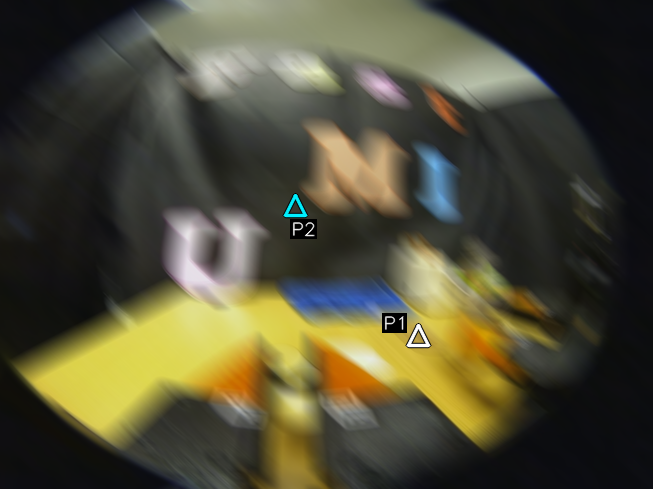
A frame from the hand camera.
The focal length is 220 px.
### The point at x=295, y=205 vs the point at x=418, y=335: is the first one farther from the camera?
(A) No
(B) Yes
(B) Yes

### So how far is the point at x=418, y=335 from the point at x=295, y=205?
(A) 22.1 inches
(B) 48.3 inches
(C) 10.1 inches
(A) 22.1 inches

